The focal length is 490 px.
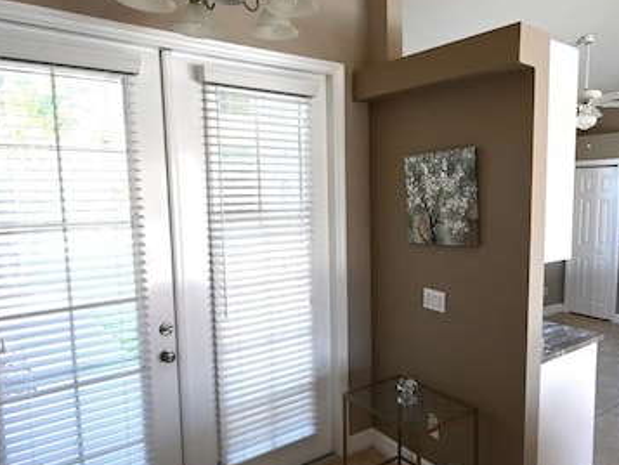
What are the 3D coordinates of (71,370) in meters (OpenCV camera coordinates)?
(-0.96, 0.58, 2.17)

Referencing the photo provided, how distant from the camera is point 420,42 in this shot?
3582 millimetres

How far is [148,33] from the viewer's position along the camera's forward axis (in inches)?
88.2

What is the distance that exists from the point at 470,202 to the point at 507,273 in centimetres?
38

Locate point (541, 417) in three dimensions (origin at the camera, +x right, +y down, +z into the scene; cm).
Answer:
(111, 88, 214)

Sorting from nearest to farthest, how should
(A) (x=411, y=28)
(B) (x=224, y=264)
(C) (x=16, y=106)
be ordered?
1. (C) (x=16, y=106)
2. (B) (x=224, y=264)
3. (A) (x=411, y=28)

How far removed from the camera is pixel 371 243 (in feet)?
9.63

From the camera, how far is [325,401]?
2.84m

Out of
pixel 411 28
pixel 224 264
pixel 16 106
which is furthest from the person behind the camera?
pixel 411 28

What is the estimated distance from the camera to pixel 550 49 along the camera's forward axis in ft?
6.51

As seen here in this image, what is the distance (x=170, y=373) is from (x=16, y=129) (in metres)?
1.20

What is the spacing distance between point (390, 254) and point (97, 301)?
4.92ft

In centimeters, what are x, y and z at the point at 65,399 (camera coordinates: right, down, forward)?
(-99, 70, 216)

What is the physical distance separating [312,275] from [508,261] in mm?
1098

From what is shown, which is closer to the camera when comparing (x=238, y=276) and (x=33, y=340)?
(x=33, y=340)

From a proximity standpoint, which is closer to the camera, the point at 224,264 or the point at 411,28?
the point at 224,264

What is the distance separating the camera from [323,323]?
2.79 meters

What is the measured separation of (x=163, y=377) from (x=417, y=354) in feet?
4.29

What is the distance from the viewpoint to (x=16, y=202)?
2051 mm

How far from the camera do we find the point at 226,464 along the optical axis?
255 cm

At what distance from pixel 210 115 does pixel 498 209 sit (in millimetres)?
1416

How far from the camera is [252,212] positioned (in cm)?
254

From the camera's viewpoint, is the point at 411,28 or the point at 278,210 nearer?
the point at 278,210
